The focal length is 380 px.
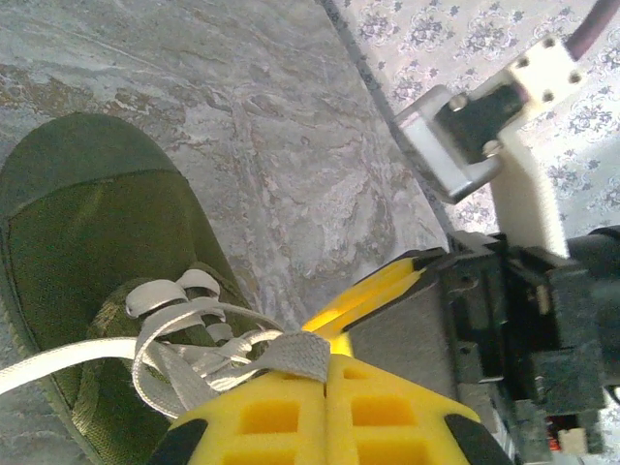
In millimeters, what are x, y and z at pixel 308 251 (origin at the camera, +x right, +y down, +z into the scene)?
(-5, 16, 326)

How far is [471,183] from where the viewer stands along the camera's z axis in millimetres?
132

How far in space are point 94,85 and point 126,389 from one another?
184 mm

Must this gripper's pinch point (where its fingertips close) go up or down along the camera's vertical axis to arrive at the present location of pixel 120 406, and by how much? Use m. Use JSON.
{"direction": "down", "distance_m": 0.032}

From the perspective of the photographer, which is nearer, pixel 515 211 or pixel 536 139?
pixel 515 211

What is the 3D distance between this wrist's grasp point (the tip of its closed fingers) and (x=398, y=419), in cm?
2.6

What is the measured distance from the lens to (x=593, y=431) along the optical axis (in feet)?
0.370

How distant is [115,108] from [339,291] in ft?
0.723

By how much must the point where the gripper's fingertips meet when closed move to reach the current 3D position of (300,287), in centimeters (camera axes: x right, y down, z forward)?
(-1.2, 0.8, 20.9)

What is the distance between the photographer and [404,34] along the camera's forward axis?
0.598m

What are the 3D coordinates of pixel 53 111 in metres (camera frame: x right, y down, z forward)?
(-0.144, -0.067, 0.207)

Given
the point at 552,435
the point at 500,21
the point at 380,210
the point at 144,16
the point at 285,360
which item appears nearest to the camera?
the point at 285,360

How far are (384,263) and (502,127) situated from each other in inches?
11.59

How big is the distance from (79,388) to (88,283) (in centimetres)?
4.1

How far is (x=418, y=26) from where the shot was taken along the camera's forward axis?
58.5 cm

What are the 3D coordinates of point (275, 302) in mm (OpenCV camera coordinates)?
(-28, 51, 276)

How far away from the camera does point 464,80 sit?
57.8 cm

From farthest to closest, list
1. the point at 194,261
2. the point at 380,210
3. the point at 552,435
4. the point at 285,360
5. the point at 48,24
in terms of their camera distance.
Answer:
the point at 380,210 → the point at 48,24 → the point at 194,261 → the point at 552,435 → the point at 285,360

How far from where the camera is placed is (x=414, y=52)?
60.0 centimetres

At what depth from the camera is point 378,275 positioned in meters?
0.181

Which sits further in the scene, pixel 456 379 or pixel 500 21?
pixel 500 21

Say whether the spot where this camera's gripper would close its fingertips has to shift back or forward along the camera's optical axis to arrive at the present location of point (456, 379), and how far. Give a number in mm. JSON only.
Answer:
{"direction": "forward", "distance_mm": 38}

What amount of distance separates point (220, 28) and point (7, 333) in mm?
306

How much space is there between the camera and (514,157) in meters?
0.127

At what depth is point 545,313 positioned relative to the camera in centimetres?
11.1

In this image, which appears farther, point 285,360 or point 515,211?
point 515,211

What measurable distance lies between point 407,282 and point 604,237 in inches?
3.06
